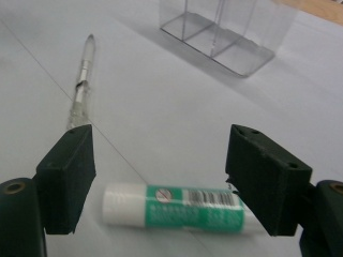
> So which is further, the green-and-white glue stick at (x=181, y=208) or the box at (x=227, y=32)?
The box
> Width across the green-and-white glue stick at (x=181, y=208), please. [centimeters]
2.3 cm
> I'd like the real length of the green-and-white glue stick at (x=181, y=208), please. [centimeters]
8.5 cm
